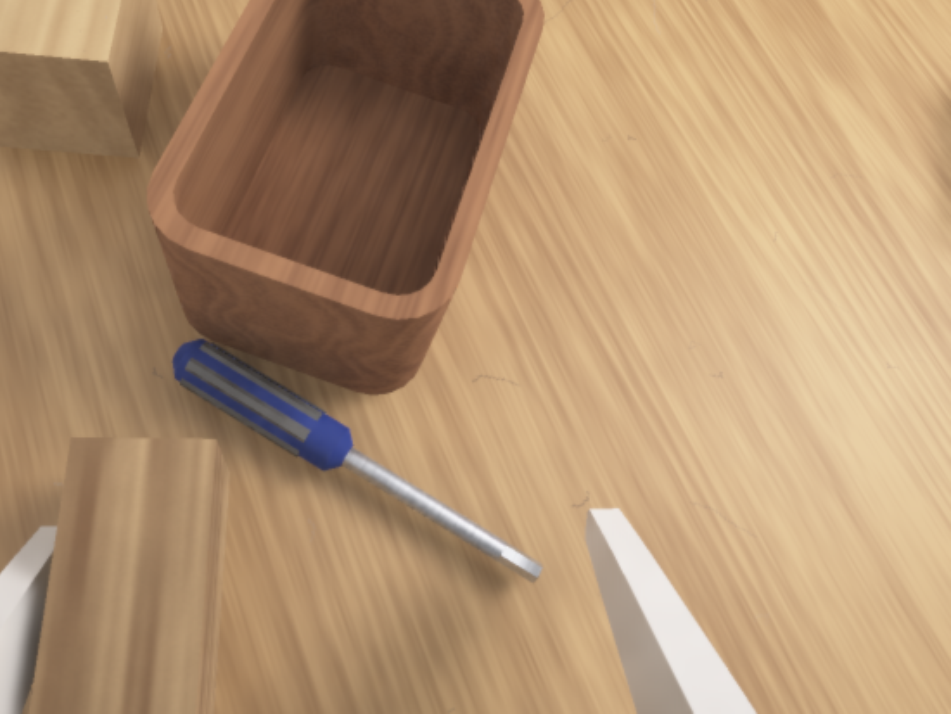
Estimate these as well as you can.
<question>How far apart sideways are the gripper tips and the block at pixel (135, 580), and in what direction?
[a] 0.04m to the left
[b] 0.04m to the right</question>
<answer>[a]</answer>
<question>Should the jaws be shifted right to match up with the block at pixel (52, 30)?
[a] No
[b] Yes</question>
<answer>[a]</answer>
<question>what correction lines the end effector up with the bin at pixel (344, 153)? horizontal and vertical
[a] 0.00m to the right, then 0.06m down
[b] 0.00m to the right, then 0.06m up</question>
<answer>[b]</answer>
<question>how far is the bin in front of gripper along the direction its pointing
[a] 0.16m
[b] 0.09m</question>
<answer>[b]</answer>
